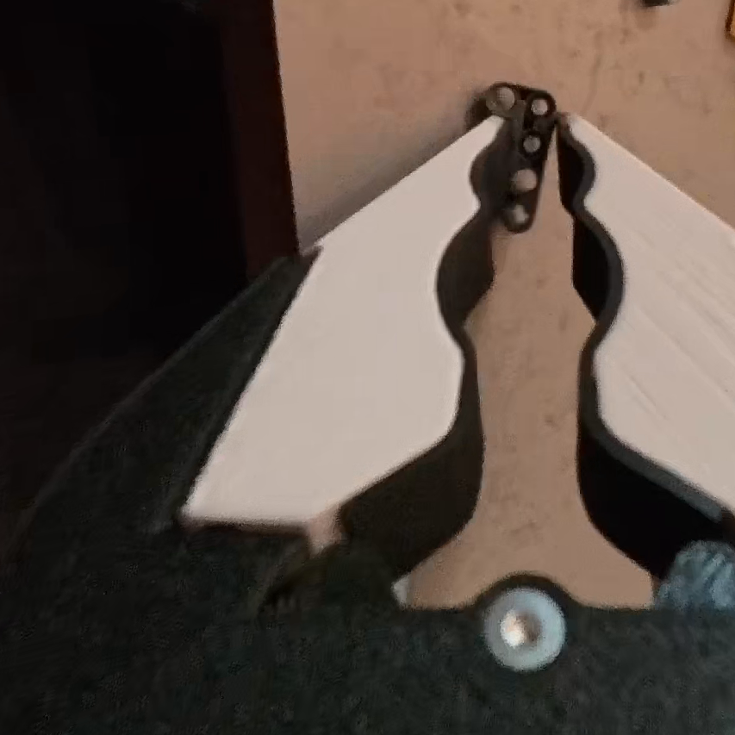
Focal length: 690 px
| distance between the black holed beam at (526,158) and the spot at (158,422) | 9.5 cm. |
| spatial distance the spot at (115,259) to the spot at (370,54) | 11.9 cm. |
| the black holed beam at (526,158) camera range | 14.4 cm. |
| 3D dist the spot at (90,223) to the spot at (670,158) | 16.5 cm. |
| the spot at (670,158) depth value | 17.4 cm. |
